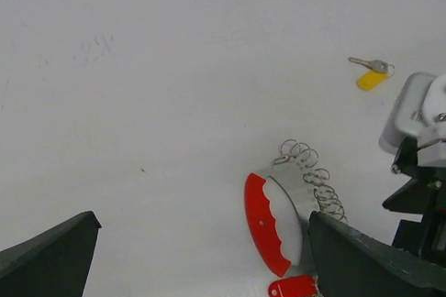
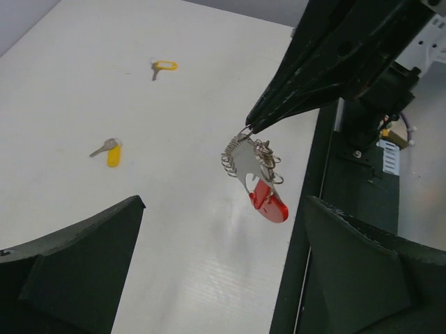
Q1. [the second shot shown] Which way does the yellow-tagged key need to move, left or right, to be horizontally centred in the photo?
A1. Right

